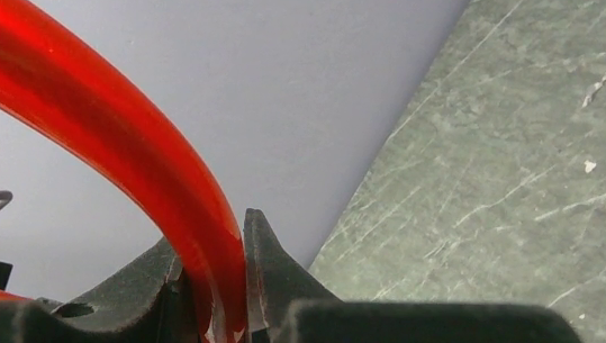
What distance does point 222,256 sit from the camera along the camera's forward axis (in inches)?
3.59

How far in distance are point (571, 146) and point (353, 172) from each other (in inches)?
14.44

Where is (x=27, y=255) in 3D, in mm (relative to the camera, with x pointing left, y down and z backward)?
(446, 137, -745)

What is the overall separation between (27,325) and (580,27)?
2.048 ft

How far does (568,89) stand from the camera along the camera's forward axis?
1.747 ft

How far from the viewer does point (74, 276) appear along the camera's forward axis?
776 millimetres

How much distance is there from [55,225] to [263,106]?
38.0cm

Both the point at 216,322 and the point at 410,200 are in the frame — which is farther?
the point at 410,200

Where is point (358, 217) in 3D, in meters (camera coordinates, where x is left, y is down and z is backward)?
(-0.083, 0.071, -0.779)

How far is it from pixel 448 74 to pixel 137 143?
698 millimetres

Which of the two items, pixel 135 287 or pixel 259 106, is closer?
pixel 135 287

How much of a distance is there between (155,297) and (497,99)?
0.606 meters

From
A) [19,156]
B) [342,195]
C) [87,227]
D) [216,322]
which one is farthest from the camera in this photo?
[342,195]

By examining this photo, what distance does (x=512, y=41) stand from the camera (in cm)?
62.9

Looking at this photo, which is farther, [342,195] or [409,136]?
[342,195]

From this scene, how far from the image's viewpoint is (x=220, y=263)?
9.2cm

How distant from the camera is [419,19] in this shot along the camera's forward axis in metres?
0.754

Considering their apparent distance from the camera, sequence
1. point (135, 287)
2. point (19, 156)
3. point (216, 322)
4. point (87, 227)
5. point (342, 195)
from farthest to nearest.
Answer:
point (342, 195) → point (87, 227) → point (19, 156) → point (216, 322) → point (135, 287)

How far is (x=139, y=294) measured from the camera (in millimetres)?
78

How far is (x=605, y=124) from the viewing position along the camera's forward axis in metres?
0.485

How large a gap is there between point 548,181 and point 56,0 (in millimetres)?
627

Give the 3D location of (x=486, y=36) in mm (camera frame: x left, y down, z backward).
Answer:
(-241, -180, -675)

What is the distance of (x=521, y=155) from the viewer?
554mm
